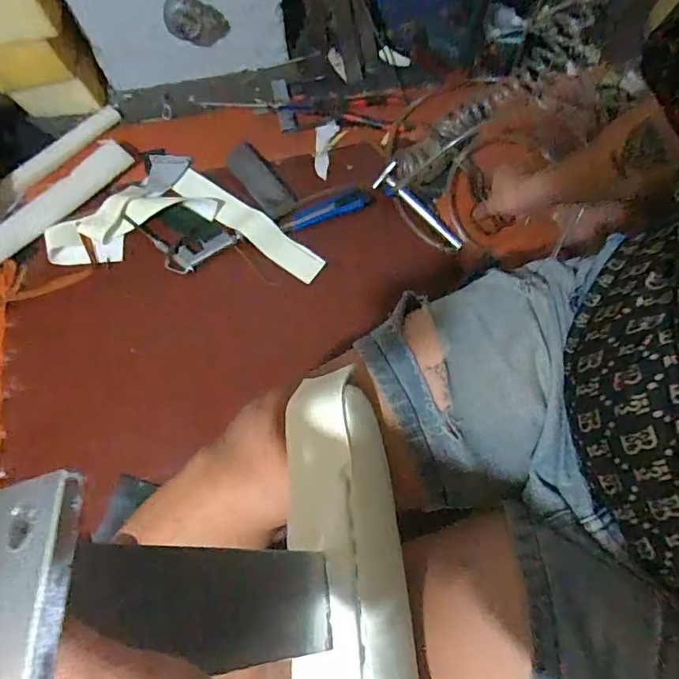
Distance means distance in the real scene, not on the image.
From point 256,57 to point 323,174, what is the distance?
26.4 cm

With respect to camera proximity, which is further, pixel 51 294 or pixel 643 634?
pixel 51 294

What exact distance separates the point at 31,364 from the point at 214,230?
1.101 ft

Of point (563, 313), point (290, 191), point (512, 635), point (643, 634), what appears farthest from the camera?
point (290, 191)

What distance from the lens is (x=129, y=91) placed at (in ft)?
2.969

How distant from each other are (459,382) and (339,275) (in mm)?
401

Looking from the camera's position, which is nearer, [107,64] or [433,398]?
[433,398]

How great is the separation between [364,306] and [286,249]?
0.152 meters

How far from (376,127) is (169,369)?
21.50 inches

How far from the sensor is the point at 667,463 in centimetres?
32.8

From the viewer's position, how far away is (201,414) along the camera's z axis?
765 millimetres

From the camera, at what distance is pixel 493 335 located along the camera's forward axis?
0.452 metres

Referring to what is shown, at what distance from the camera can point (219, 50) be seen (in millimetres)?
887

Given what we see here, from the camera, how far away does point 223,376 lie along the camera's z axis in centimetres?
77.3

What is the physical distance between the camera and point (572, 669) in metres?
0.349

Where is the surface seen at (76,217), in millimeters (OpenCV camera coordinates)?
(-426, -198, 818)

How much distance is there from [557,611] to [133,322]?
0.663 metres

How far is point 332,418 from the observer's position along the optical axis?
0.393 metres

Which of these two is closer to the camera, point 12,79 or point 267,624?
point 267,624

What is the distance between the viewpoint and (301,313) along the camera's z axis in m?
0.792

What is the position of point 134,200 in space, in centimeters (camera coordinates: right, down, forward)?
(-32.7, -22.2, 80.5)

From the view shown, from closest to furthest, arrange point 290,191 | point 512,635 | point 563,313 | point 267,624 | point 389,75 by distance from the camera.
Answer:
point 267,624, point 512,635, point 563,313, point 290,191, point 389,75

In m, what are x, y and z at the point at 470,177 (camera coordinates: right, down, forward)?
(0.212, -0.264, 0.820)
